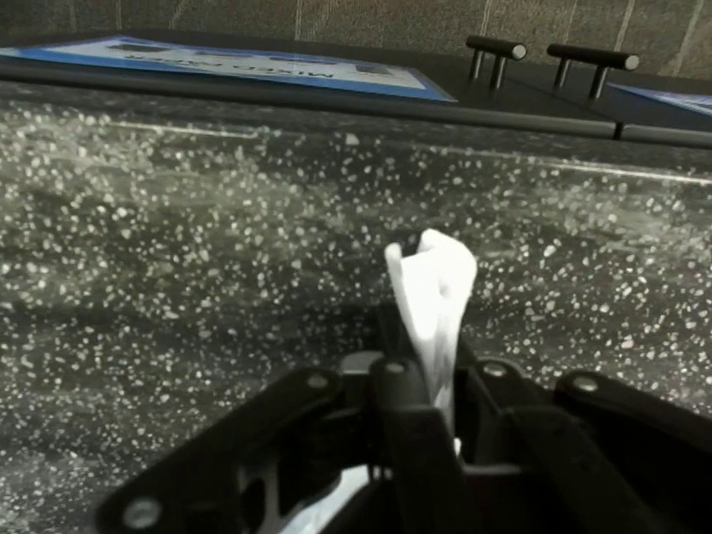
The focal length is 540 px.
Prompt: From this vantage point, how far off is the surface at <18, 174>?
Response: It's 146 millimetres away.

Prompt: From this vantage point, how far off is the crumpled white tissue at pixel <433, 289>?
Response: It's 143 millimetres away.

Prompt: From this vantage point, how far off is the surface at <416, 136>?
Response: It's 151 millimetres away.

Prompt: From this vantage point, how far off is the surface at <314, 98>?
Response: It's 316 millimetres away.

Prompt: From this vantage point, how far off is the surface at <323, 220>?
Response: It's 154 millimetres away.

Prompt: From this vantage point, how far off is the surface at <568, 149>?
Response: It's 160 millimetres away.

